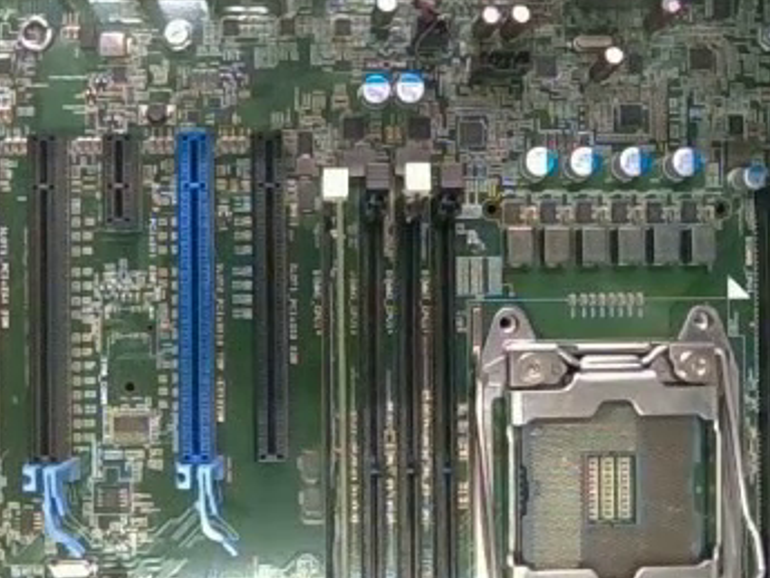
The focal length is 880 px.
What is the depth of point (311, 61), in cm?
25.0
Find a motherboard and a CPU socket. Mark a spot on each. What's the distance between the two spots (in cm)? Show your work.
Motherboard: pixel (228, 306), depth ≈ 24.7 cm
CPU socket: pixel (614, 527), depth ≈ 24.6 cm
Gap across the image ≈ 12.5 cm
Depth gap = 24.7 - 24.6 = 0.1 cm
Total distance = √(gap across the image² + depth gap²) = √(12.5² + 0.1²) = 12.5 cm
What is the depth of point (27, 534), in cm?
24.5
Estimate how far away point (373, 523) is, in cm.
24.6
